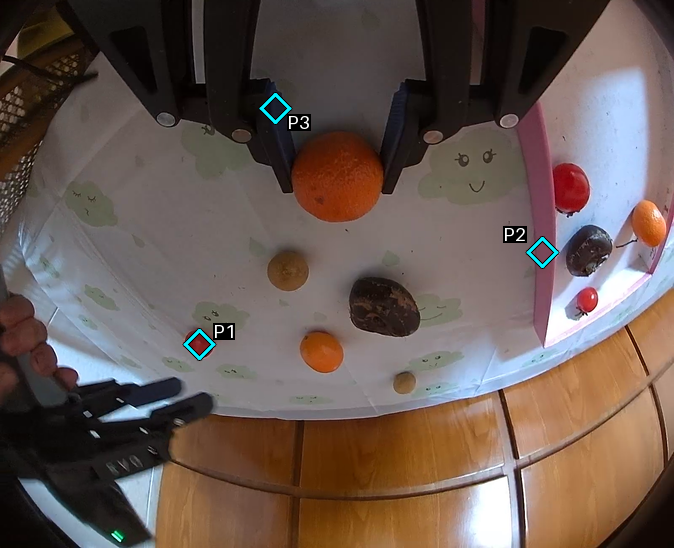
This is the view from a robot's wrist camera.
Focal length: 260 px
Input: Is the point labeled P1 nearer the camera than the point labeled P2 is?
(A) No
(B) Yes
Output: (A) No
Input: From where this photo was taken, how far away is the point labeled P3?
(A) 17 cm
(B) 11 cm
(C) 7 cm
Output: (C) 7 cm
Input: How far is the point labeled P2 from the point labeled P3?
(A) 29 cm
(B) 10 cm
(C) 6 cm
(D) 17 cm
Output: (D) 17 cm
